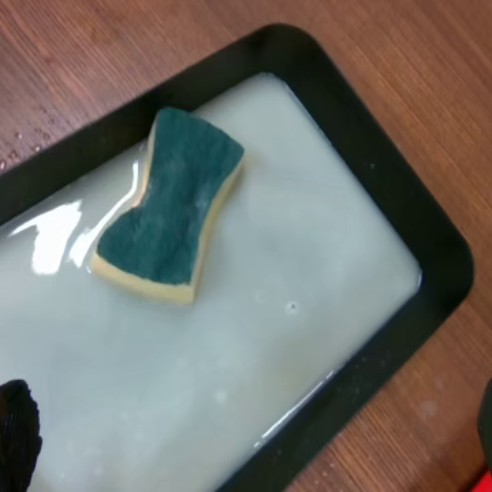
### distance camera the tray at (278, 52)
(in mm) No need to be exact.
268

### By how much, and which way, is the sponge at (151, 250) off to the side of the gripper? (in mm) No need to be exact.
left by 51

### From the wrist camera, does the tray show up left or right of the gripper?
right

### How far above or below the gripper's pointing line does the tray sit in the in-hand camera? (in mm) No need to be exact.
up by 60

### How far forward of the tool tip is the sponge, along the tool axis? (in mm) No need to be exact.
119

